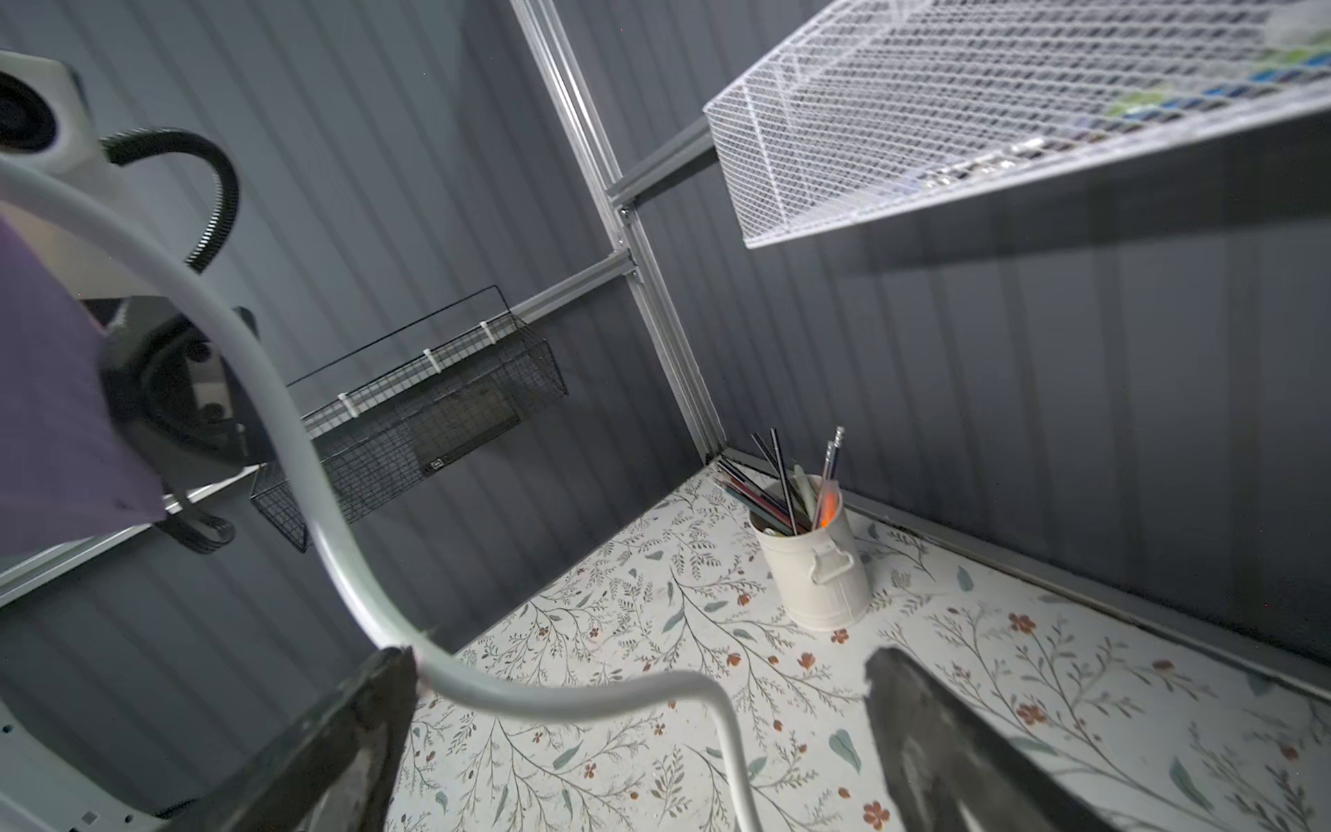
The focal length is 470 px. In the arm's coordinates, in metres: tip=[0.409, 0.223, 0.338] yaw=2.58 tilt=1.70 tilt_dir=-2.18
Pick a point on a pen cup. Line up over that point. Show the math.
Pen cup: pixel (814, 570)
Where the gripper would land: below the image
Error right in the image ≈ 0.070 m
Error up in the image ≈ 0.289 m
Image right, in the arm's axes = (cos(yaw), sin(yaw)) = (cos(2.58), sin(2.58)) = (-0.846, 0.533)
Image up, in the arm's axes = (-sin(yaw), cos(yaw)) = (-0.533, -0.846)
Move = error right · image right + error up · image up = 0.070 · (-0.846, 0.533) + 0.289 · (-0.533, -0.846) = (-0.213, -0.207) m
Target = tip + move = (0.409, 0.223) + (-0.213, -0.207) = (0.196, 0.016) m
Length of the move = √((-0.213)² + (-0.207)²) = 0.297 m
Already lined up (within 0.02 m)? 0.297 ≥ 0.02, so no
